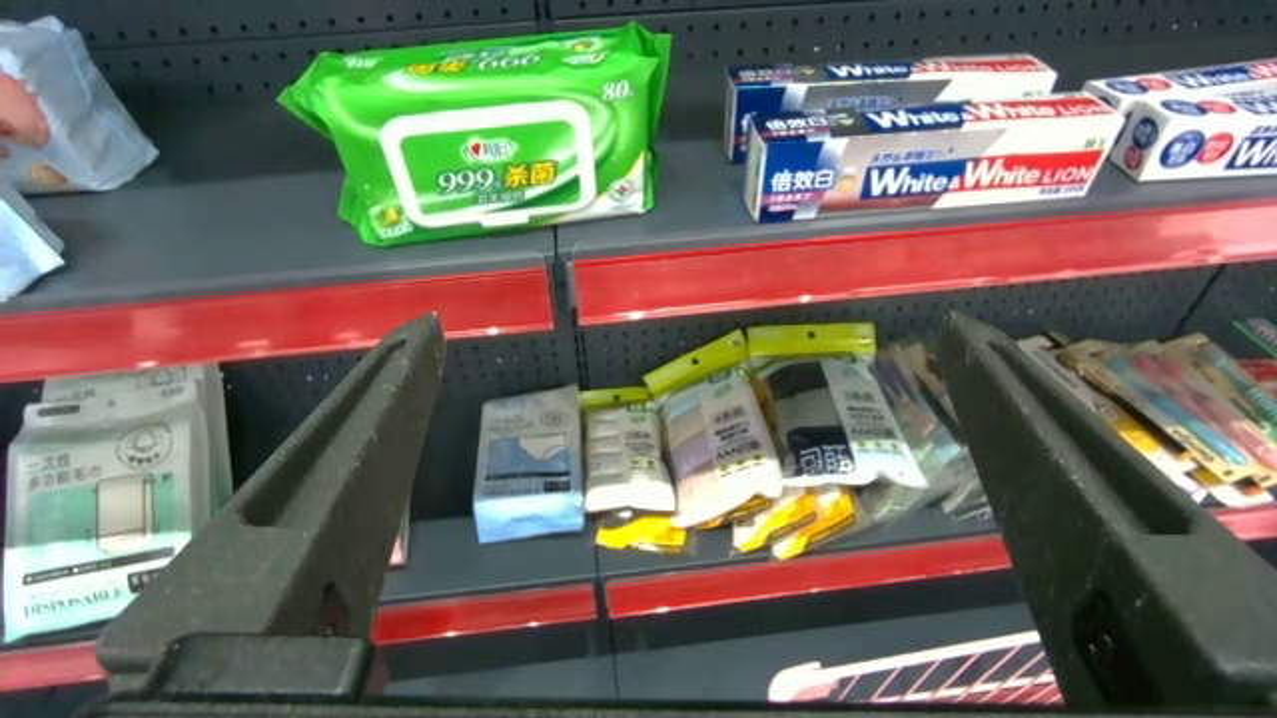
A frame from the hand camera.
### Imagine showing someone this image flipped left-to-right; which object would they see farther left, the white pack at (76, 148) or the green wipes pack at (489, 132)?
the green wipes pack

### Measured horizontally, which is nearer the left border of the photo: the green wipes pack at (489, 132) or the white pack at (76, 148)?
the white pack

